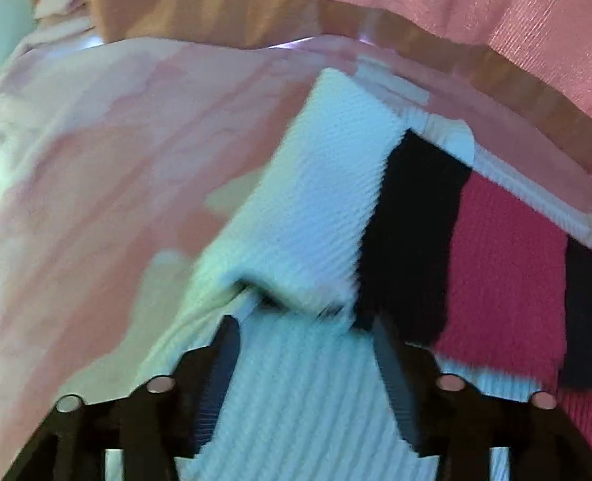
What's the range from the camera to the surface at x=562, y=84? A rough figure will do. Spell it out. twenty-four centimetres
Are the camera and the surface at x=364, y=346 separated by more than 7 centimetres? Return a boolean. true
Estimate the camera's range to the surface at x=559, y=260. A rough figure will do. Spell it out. nineteen centimetres
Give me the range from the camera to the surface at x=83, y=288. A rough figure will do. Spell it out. sixteen centimetres
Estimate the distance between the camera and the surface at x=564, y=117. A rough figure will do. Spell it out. twenty-seven centimetres
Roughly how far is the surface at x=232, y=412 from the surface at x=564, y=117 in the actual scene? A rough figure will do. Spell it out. forty-three centimetres
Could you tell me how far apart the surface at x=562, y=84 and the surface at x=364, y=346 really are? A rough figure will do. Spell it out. thirty-four centimetres
